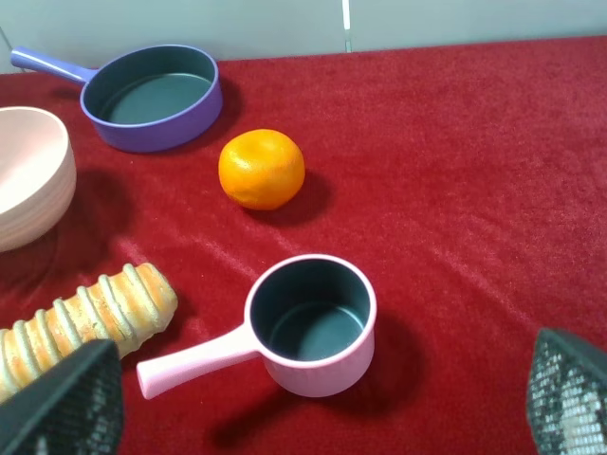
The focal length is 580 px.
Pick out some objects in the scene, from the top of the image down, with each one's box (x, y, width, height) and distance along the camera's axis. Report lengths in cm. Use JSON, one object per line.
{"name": "purple toy frying pan", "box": [10, 45, 213, 108], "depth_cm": 63.8}
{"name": "light pink bowl", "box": [0, 106, 76, 146], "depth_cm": 55.1}
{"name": "orange fruit", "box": [218, 129, 87, 81], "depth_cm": 46.6}
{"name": "pink toy saucepan", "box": [137, 254, 240, 145], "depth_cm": 42.8}
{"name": "bread roll", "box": [0, 263, 177, 140], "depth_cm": 41.6}

